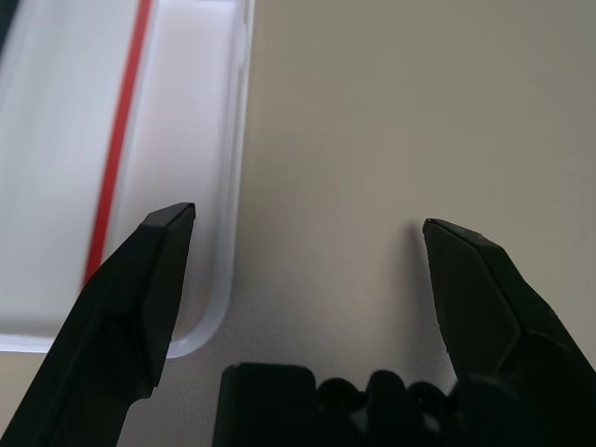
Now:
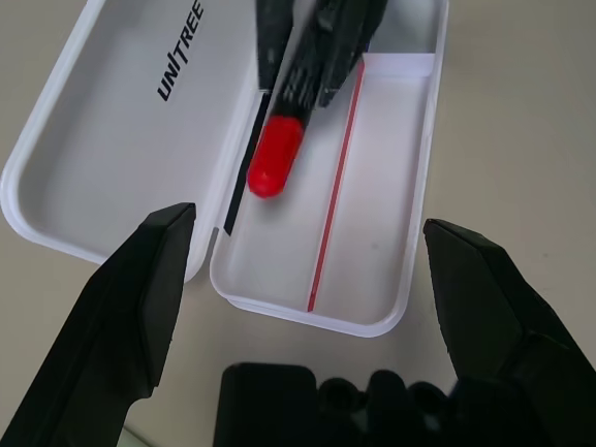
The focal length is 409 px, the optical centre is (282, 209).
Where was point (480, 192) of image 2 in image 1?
hidden
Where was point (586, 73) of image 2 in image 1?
out of view
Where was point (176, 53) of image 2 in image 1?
out of view
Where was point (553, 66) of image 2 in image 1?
out of view
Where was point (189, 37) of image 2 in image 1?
out of view
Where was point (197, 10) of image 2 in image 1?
out of view
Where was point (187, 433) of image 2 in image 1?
out of view
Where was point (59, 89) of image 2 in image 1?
out of view
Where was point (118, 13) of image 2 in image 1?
out of view
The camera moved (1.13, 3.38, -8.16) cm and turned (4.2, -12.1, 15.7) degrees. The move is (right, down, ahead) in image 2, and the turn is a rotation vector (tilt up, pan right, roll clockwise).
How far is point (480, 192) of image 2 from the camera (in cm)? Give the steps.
Match in image 1: hidden, so can't triangulate
Depth ~ 18.0 cm
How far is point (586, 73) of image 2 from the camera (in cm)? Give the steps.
Match in image 1: out of view, so can't triangulate
Depth ~ 18.6 cm
